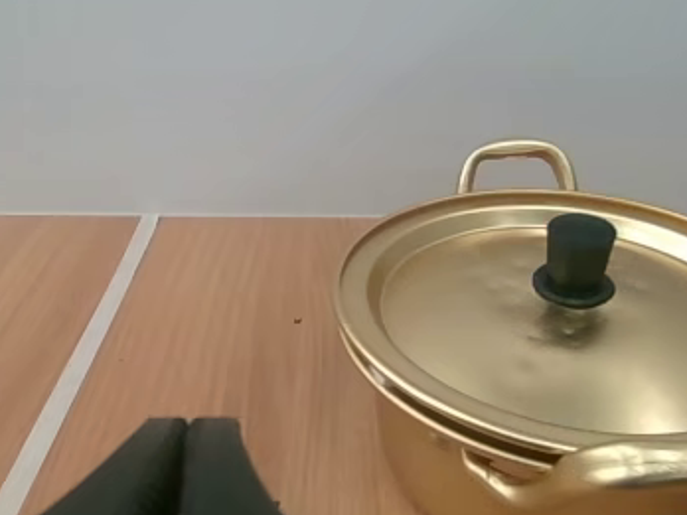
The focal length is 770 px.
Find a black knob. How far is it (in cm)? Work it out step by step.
Position in the image: (571, 281)
Edge pixels: (574, 214), (574, 308)
Span in the image = 308 − 214 = 94 px
True span ≈ 3.3 cm
Depth = focal length × true span / span in the image = 770 × 3.3 / 94 = 27.0 cm
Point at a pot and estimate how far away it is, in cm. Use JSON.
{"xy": [599, 373], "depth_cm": 24.0}
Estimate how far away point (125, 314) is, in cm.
41.0
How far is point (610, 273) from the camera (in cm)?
28.4
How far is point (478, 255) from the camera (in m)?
0.309
